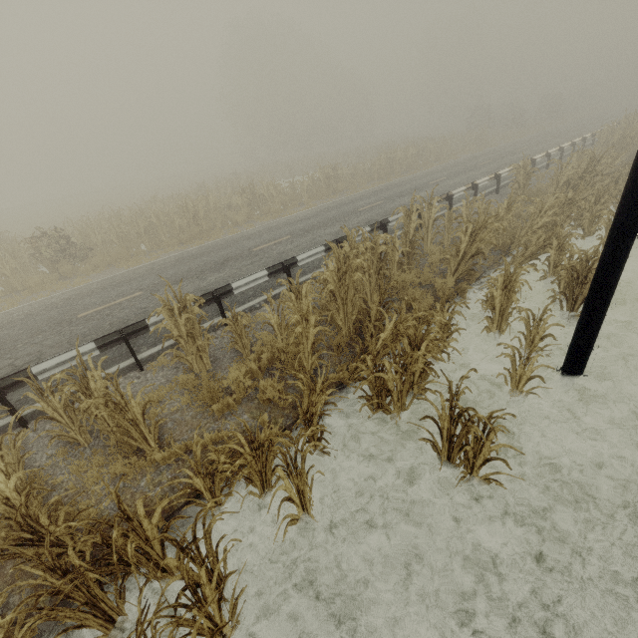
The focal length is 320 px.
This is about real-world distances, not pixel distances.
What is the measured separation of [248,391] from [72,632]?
3254mm

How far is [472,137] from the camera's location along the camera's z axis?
106ft

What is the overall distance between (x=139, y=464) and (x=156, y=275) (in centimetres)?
815

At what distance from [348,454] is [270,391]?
1.54m

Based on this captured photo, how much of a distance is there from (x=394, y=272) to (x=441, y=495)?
5140mm

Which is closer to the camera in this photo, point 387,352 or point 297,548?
point 297,548

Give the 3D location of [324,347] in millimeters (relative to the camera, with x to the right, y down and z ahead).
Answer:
(112, 579, 6504)

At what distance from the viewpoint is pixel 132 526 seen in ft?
9.77

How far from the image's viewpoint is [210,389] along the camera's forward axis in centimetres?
539

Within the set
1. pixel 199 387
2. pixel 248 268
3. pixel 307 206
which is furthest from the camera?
pixel 307 206

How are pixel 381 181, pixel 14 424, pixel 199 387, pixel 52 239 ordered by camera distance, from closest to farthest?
pixel 199 387 → pixel 14 424 → pixel 52 239 → pixel 381 181

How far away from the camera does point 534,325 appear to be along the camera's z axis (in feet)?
18.3

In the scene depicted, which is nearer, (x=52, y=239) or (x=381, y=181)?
(x=52, y=239)

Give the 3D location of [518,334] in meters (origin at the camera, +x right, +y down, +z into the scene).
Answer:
(4.36, 0.34, 6.96)

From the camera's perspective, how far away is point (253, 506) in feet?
14.3

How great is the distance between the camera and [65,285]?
12.6m

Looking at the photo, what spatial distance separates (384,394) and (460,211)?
36.4 feet

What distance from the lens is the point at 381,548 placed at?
3791mm
